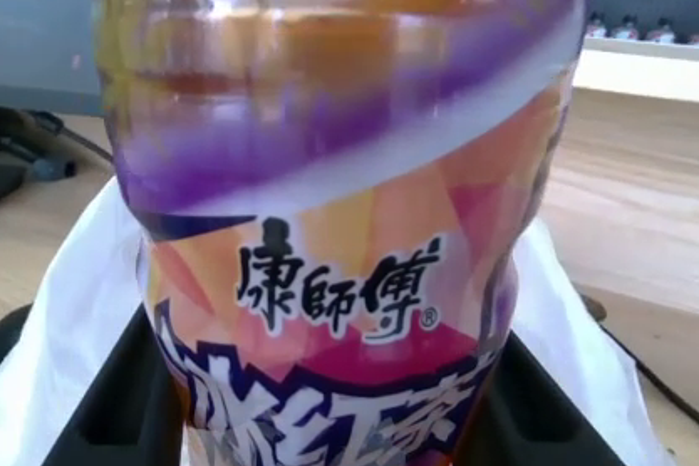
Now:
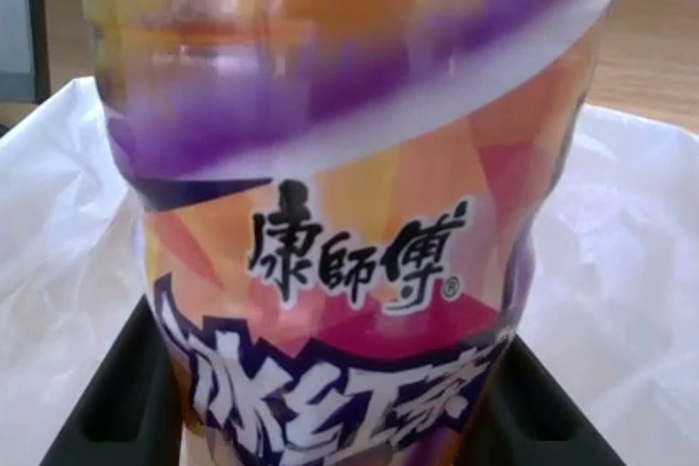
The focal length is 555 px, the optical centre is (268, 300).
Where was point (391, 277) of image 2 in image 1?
moved
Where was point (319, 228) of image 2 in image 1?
moved
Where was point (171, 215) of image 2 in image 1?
moved
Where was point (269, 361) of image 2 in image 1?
moved
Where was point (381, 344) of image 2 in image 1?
moved
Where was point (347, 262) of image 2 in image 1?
moved
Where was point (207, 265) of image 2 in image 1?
moved
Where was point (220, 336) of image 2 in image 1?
moved
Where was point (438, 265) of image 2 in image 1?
moved
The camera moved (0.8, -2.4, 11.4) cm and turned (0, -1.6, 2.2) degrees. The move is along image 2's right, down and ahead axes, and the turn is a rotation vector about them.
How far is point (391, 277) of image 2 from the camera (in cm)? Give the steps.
Match in image 1: it moved, so can't triangulate
Estimated depth ≈ 6.5 cm
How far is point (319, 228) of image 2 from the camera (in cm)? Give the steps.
Match in image 1: it moved, so can't triangulate
Estimated depth ≈ 6.2 cm
